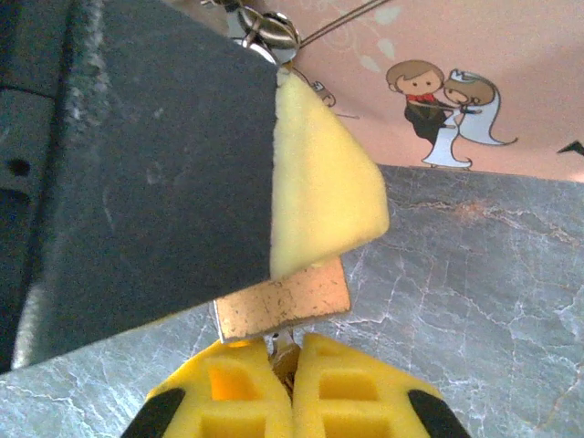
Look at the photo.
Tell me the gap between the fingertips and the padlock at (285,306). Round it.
Approximately 1 in.
